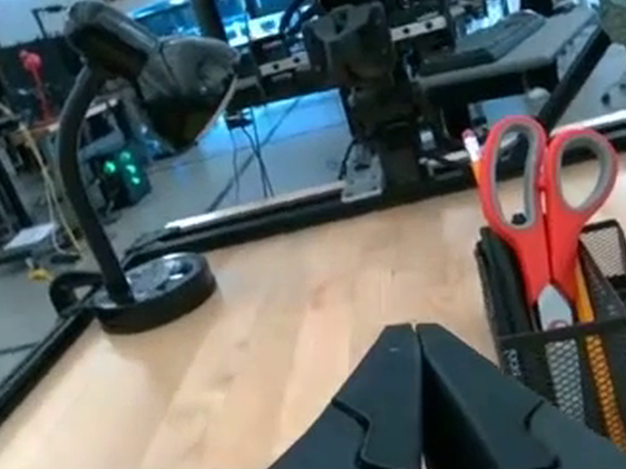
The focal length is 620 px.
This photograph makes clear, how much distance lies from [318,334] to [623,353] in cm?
28.7

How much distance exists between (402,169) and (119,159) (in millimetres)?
5021

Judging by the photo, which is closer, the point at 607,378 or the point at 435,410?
the point at 435,410

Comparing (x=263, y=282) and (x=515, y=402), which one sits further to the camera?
(x=263, y=282)

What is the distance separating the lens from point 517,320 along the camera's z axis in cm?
29.9

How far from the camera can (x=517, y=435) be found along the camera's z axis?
0.212 ft

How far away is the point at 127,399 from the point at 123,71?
1.009 feet

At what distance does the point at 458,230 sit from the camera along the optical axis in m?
0.624

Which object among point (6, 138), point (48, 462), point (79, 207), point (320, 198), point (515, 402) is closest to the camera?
point (515, 402)

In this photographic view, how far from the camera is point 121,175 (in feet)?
17.612

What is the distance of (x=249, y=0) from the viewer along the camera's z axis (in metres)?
1.308

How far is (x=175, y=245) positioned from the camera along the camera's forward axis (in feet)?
2.686

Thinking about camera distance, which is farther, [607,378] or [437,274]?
[437,274]

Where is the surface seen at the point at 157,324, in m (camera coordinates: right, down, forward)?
(-0.153, 0.090, 0.627)

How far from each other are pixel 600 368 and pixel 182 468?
268 millimetres

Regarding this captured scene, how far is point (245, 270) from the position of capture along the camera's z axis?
0.697m

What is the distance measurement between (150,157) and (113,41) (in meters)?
5.591

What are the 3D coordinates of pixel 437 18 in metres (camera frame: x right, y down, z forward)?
(0.108, -0.187, 0.531)

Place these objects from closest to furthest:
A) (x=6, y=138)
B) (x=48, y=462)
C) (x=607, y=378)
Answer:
(x=607, y=378) → (x=48, y=462) → (x=6, y=138)

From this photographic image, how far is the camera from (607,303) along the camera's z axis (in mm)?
273

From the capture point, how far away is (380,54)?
0.528 metres

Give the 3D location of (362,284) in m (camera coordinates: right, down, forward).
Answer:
(0.047, 0.046, 0.575)

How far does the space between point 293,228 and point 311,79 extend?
259mm
